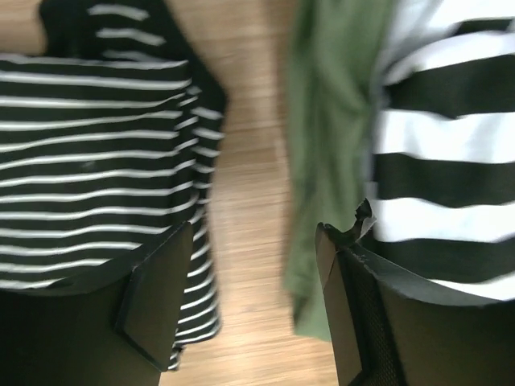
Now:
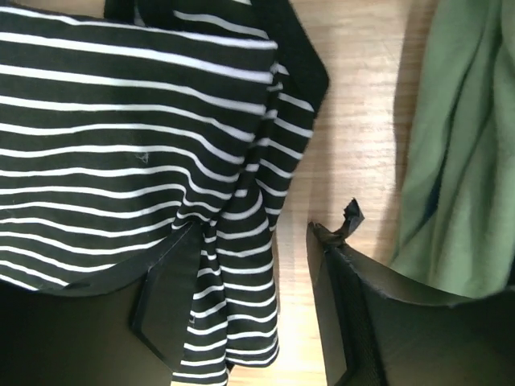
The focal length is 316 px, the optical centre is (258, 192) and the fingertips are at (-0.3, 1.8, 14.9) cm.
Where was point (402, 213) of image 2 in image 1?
[293, 193]
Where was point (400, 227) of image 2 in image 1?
[294, 205]
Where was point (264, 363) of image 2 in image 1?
[210, 335]
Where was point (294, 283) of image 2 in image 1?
[226, 263]
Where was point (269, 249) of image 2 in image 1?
[203, 236]
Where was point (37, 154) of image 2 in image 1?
out of view
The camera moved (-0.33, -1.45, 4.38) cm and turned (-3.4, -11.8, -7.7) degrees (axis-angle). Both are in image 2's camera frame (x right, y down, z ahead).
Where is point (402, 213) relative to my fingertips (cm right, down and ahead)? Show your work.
Match in image 1: (293, 193)
Lens distortion: small
Without the rotation = (293, 193) rotated by (3.4, 11.8, 7.7) degrees = (362, 183)
Shift in x = 362 - 402 = -40 px
Pixels from centre = 362 - 258 = 104 px
Depth = (focal length * move right - pixels from centre * move ahead) / shift = (316 * (-0.33) - 104 * 4.38) / (-40) = (-104.28 - 455.52) / (-40) = -559.8 / (-40) = 14.0 cm
Right of the camera = (x - centre x) * depth / focal length = (402 - 258) * 14.0 / 316 = 6.4 cm
Down from the camera = (y - centre y) * depth / focal length = (213 - 192) * 14.0 / 316 = 0.9 cm
From the fingertips = (right, down, depth) - fingertips = (6.4, 0.9, 14.0) - (-0.3, 1.8, 14.9) = (6.7, -0.9, -0.9) cm
Between the fingers? no
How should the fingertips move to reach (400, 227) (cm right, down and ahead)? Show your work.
Match in image 1: (294, 205)
Lens distortion: small
Without the rotation = (294, 205) rotated by (3.4, 11.8, 7.7) degrees = (361, 196)
Shift in x = 361 - 400 = -39 px
Pixels from centre = 361 - 258 = 103 px
Depth = (focal length * move right - pixels from centre * move ahead) / shift = (316 * (-0.33) - 103 * 4.38) / (-39) = (-104.28 - 451.14) / (-39) = -555.42 / (-39) = 14.2 cm
Right of the camera = (x - centre x) * depth / focal length = (400 - 258) * 14.2 / 316 = 6.4 cm
Down from the camera = (y - centre y) * depth / focal length = (227 - 192) * 14.2 / 316 = 1.6 cm
From the fingertips = (right, down, depth) - fingertips = (6.4, 1.6, 14.2) - (-0.3, 1.8, 14.9) = (6.7, -0.2, -0.7) cm
Between the fingers? no
